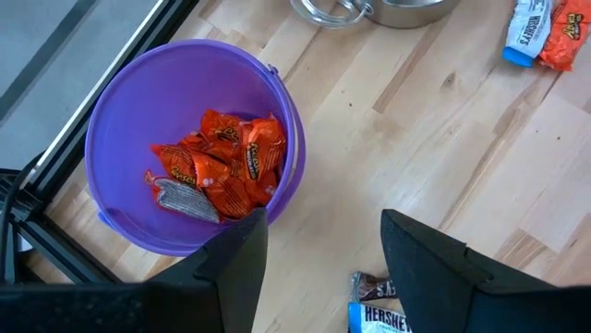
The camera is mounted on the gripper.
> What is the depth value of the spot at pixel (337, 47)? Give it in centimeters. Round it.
31 centimetres.
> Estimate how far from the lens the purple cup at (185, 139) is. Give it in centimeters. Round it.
29 centimetres.
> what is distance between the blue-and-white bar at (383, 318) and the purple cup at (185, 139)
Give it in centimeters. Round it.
25 centimetres.
